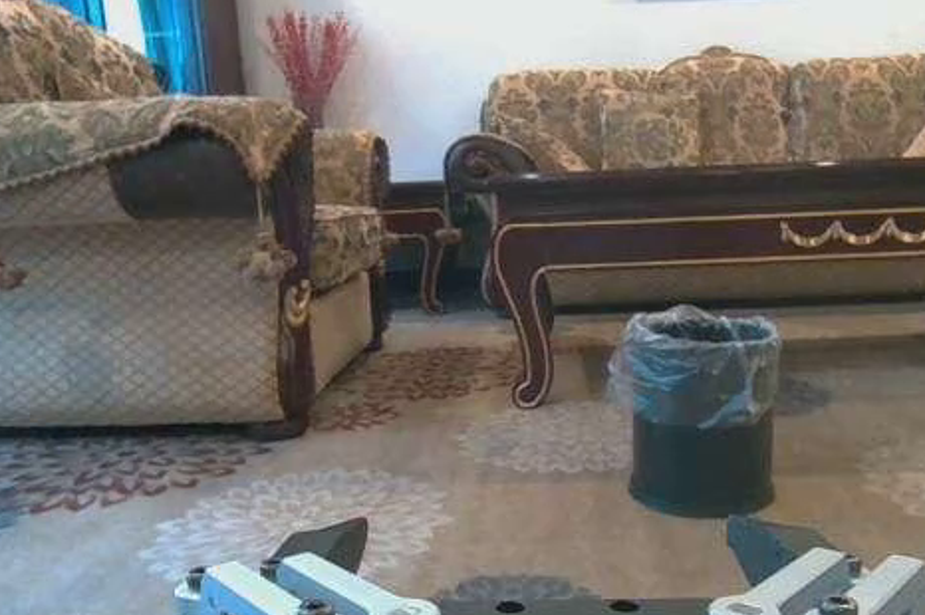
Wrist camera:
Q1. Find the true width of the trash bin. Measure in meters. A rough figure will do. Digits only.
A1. 0.21

